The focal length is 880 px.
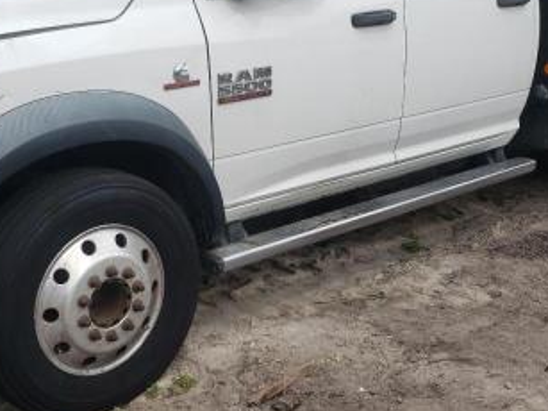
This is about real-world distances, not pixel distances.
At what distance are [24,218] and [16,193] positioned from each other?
11cm

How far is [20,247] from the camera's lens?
2.75 meters

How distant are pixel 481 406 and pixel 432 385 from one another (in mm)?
212

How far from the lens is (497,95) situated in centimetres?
467

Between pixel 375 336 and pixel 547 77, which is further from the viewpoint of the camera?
pixel 547 77

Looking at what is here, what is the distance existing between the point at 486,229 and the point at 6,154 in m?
3.27

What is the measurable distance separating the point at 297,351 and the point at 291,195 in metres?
0.65

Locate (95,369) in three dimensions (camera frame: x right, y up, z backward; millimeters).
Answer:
(-618, -564, -3046)

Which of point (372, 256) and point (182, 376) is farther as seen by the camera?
point (372, 256)

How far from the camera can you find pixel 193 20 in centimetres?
323

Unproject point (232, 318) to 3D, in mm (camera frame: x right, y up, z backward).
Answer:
(-184, -501, -3925)

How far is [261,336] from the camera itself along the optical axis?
12.3 ft

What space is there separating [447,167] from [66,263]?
2.68 meters

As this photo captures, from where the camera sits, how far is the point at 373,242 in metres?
4.91

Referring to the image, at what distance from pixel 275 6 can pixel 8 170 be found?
4.44ft

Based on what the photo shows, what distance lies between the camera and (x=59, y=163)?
118 inches

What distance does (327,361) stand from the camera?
3.56m

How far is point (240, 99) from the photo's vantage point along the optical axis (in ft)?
11.2

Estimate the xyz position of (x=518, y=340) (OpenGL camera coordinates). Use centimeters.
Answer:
(103, -57, -380)

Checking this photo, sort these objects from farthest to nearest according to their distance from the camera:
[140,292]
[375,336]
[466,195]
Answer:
[466,195]
[375,336]
[140,292]

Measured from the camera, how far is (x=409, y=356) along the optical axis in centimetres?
364

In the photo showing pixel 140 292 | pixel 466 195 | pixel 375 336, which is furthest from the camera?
pixel 466 195
